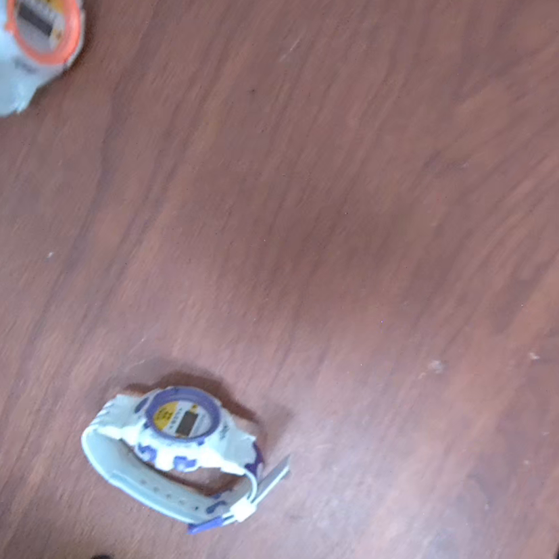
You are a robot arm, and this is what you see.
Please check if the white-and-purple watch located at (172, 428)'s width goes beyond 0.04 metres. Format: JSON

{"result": true}

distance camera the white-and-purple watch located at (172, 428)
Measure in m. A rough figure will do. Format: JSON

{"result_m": 0.16}

